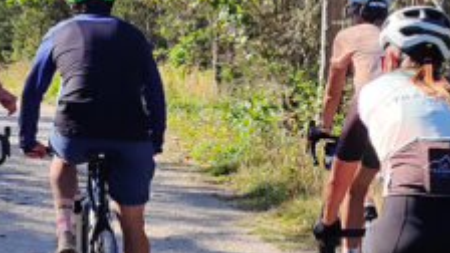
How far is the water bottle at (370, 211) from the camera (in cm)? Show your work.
Edge pixels: (366, 196), (366, 227)
Real size ≈ 13.2 cm
Apparent size = 227 − 196 = 31 px
Focal length ≈ 940 px
Distance from the camera = focal length × real size ÷ apparent size = 940 × 13.2 ÷ 31 = 400.3 cm
